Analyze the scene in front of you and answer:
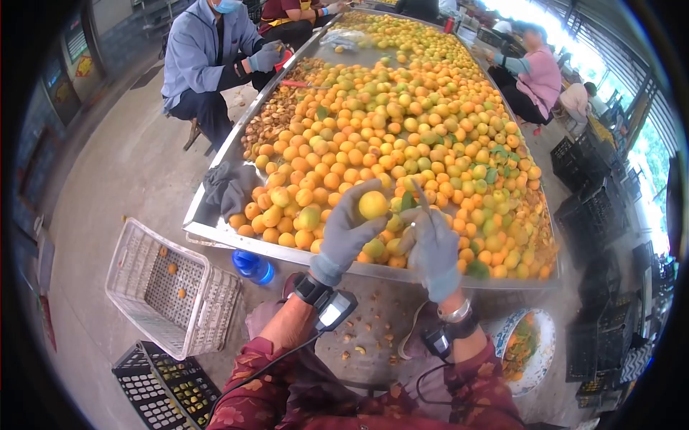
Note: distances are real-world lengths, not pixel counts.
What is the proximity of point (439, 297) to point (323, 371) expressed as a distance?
267mm

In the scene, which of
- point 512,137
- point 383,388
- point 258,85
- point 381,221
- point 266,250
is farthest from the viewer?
point 258,85

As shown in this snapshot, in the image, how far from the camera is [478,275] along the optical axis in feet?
1.343

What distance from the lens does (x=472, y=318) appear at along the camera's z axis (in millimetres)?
263

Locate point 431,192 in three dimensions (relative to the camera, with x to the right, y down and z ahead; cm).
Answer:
(20.2, -3.6, 51.5)

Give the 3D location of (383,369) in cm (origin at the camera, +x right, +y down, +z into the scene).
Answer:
(13.1, 61.3, 65.6)

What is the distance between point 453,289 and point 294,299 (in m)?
0.227

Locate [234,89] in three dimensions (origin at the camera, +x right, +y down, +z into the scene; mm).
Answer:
(-887, -914, 1369)

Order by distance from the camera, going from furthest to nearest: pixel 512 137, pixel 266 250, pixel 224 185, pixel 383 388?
pixel 383 388 > pixel 512 137 > pixel 224 185 > pixel 266 250

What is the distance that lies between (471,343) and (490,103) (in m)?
0.799

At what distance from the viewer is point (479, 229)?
0.513m

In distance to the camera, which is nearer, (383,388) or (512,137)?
(512,137)

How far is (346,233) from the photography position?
29.2 cm

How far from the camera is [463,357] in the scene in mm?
264

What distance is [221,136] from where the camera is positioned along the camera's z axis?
78.4 cm

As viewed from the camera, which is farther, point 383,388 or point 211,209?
point 383,388

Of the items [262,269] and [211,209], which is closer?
[211,209]

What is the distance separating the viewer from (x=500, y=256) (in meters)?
0.450

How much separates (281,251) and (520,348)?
0.788 metres

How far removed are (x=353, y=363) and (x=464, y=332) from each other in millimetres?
585

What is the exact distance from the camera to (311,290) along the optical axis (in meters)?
0.285

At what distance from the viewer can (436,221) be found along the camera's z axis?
273 millimetres

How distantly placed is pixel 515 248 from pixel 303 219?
21.40 inches
